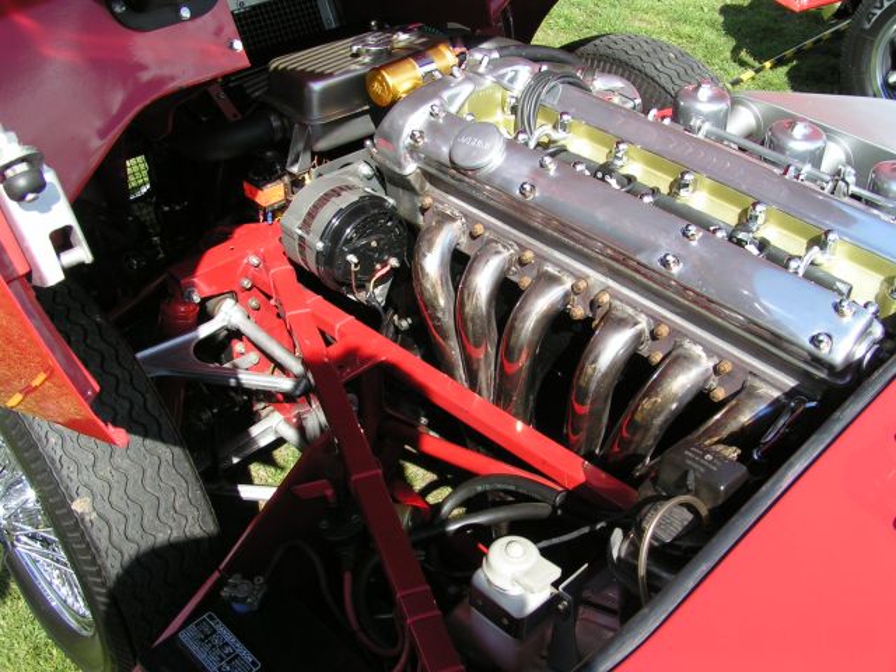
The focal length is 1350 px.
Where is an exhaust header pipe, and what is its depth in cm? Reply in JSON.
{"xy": [438, 290], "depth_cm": 180.3}
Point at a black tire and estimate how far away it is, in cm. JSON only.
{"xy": [644, 65], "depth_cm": 243.5}
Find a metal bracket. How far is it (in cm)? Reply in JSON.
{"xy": [214, 373], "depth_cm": 185.6}
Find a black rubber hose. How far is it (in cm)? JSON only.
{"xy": [500, 486], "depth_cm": 169.5}
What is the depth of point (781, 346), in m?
1.53
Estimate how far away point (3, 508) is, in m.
1.92
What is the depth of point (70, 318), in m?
1.71
